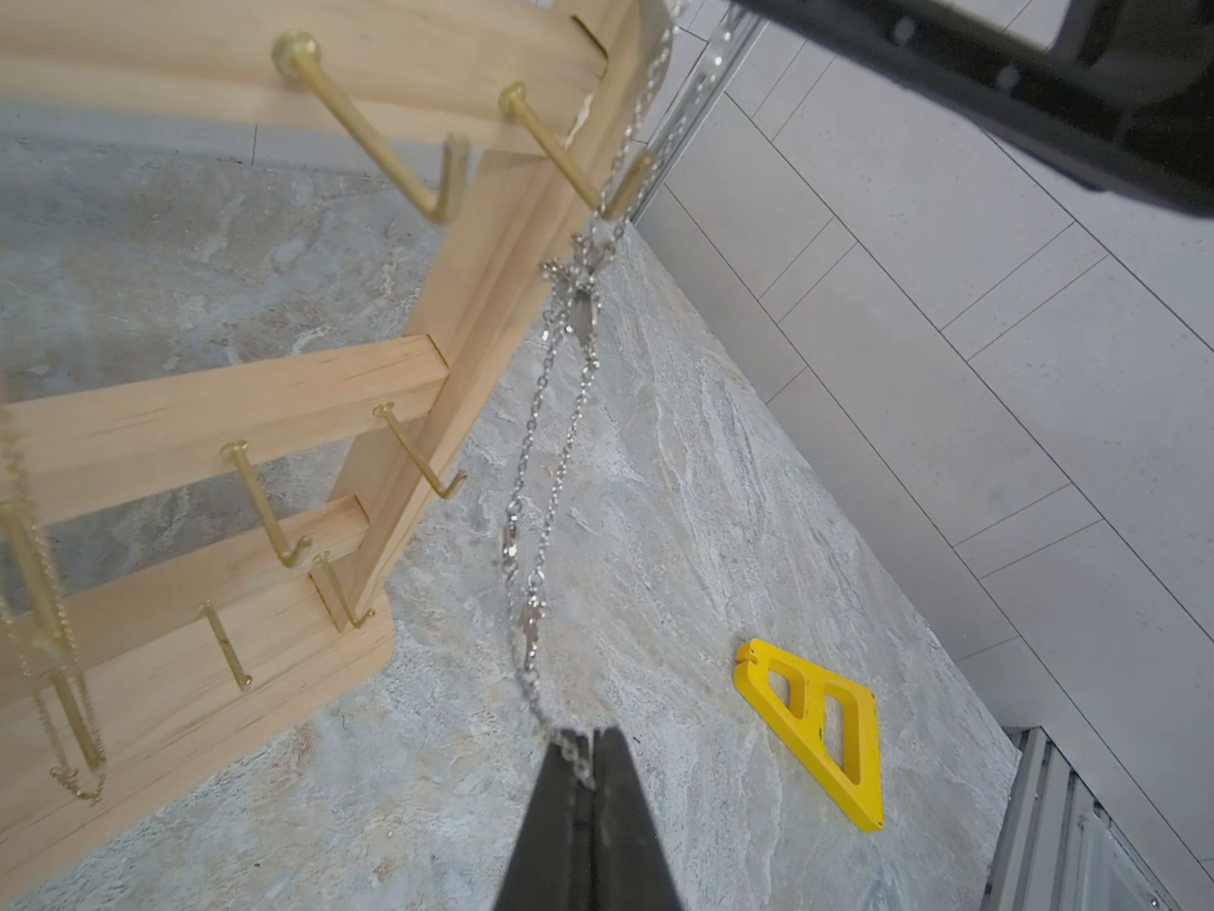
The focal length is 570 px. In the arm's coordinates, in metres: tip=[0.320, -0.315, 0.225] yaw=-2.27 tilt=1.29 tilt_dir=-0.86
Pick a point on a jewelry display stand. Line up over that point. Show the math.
Jewelry display stand: pixel (498, 258)
Where the gripper would land: below the image
Offset right in the image ~ -0.035 m
Offset up in the image ~ 0.102 m
Image right, in the arm's axes = (cos(yaw), sin(yaw)) = (cos(-2.27), sin(-2.27)) = (-0.644, -0.765)
Image up, in the arm's axes = (-sin(yaw), cos(yaw)) = (0.765, -0.644)
Move = offset right * image right + offset up * image up = -0.035 * (-0.644, -0.765) + 0.102 * (0.765, -0.644) = (0.101, -0.039) m
Target = tip + move = (0.320, -0.315) + (0.101, -0.039) = (0.421, -0.354) m
Length of the move = sqrt(0.101**2 + (-0.039)**2) = 0.108 m
Lined up already (within 0.02 m)? 0.108 >= 0.02, so no
